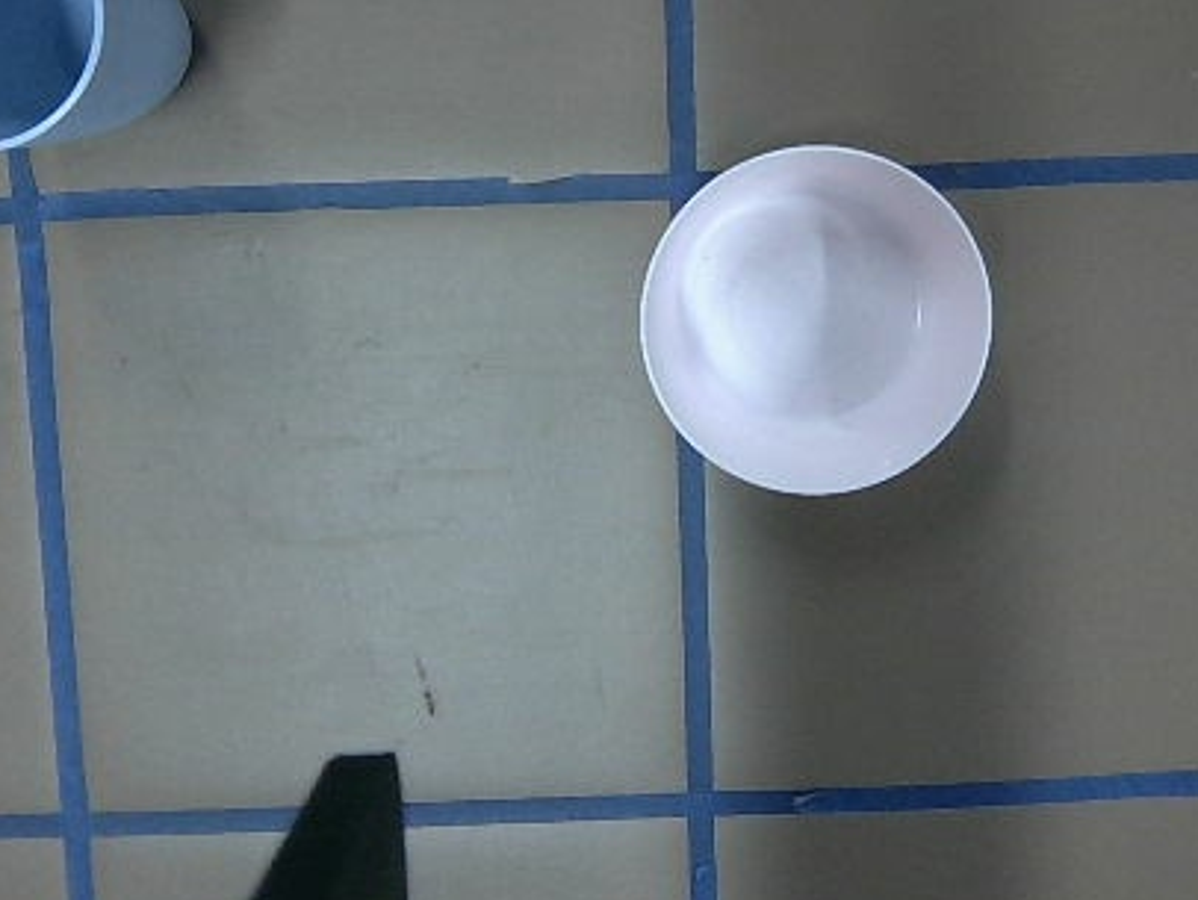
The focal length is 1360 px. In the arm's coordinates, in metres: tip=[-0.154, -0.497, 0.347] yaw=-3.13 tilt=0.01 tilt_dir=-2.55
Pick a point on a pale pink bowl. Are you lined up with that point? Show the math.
Pale pink bowl: at (818, 317)
Spot straight below the gripper: (732, 344)
Gap right in the picture ≈ 0.031 m
Gap up in the picture ≈ 0.011 m
Picture right, in the arm's axes = (cos(yaw), sin(yaw)) = (cos(-3.13), sin(-3.13)) = (-1.000, -0.012)
Picture up, in the arm's axes = (-sin(yaw), cos(yaw)) = (0.012, -1.000)
Move = gap right · picture right + gap up · picture up = 0.031 · (-1.000, -0.012) + 0.011 · (0.012, -1.000) = (-0.031, -0.011) m
Target = tip + move = (-0.154, -0.497) + (-0.031, -0.011) = (-0.185, -0.508) m
Length of the move = √((-0.031)² + (-0.011)²) = 0.033 m
Lined up (within 0.02 m)? 0.033 ≥ 0.02, so no
